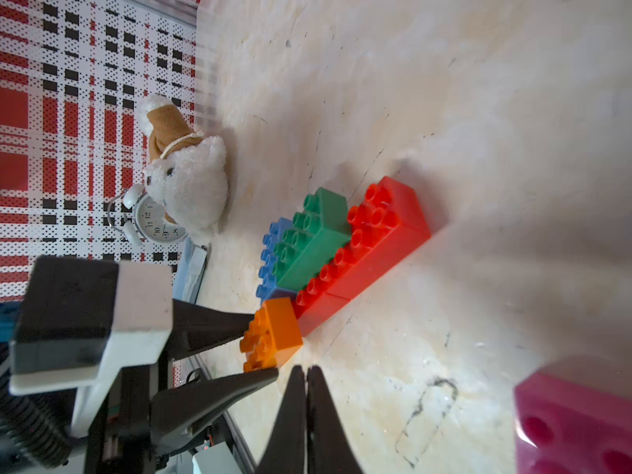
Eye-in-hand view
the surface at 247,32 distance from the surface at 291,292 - 336 mm
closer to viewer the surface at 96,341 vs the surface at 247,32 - The surface at 96,341
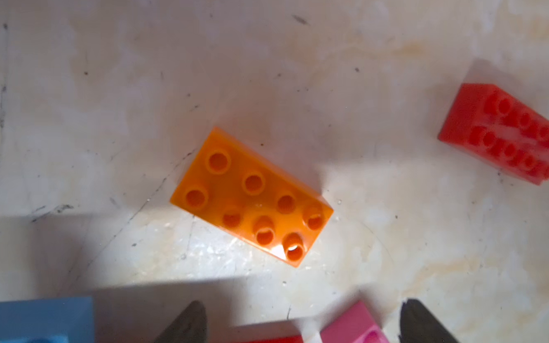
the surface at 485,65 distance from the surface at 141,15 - 168 mm
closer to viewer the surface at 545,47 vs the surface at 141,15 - The surface at 141,15
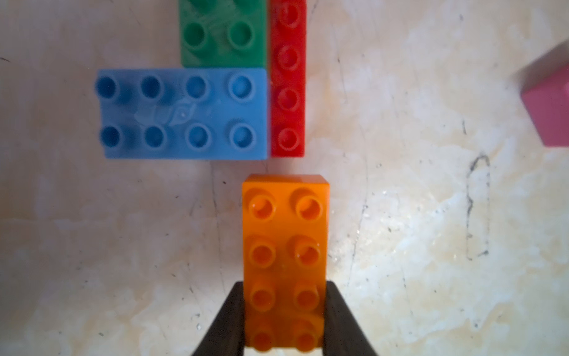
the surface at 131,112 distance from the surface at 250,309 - 81 mm
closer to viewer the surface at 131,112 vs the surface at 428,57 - The surface at 131,112
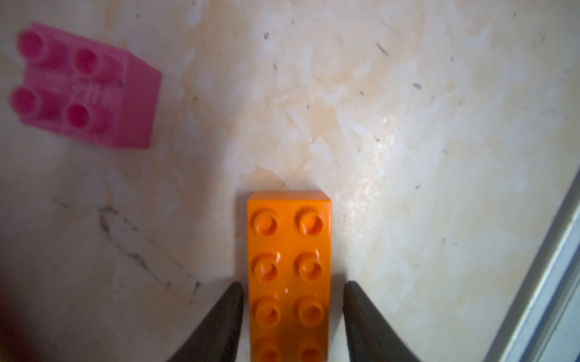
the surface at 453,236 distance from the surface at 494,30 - 88 mm
